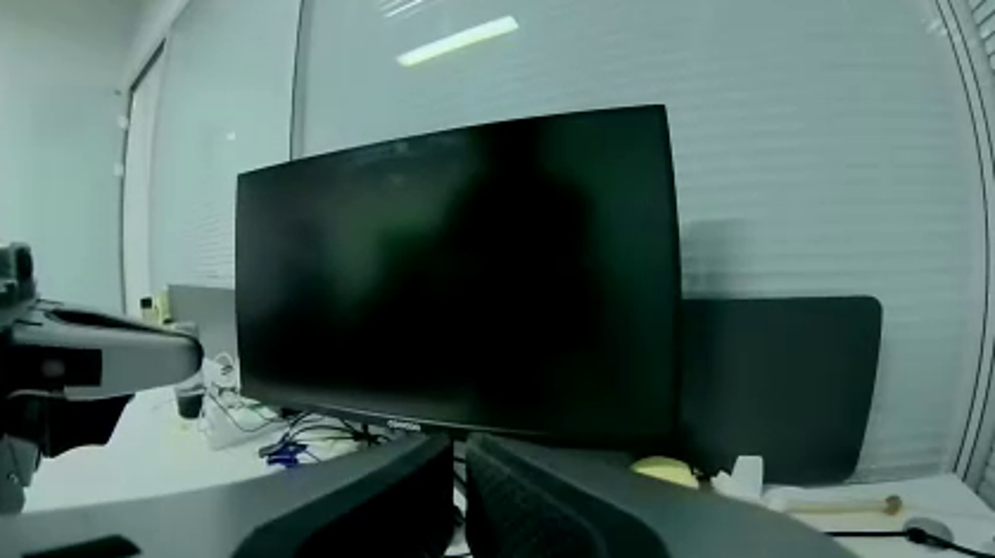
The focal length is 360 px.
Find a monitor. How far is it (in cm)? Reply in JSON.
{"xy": [488, 276], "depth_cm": 36.3}
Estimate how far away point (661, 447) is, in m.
0.33
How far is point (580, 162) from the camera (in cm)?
32.3
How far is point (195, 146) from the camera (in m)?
1.01
